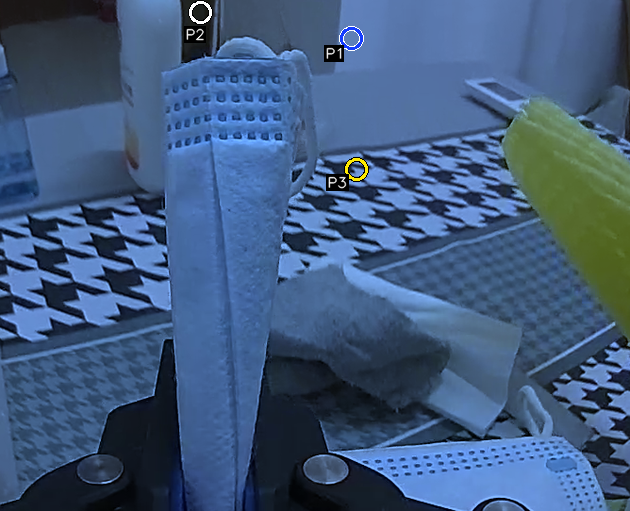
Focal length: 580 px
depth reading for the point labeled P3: 43.5 centimetres
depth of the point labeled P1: 145.5 centimetres
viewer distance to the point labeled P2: 266.0 centimetres
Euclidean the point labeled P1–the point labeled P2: 151.0 centimetres
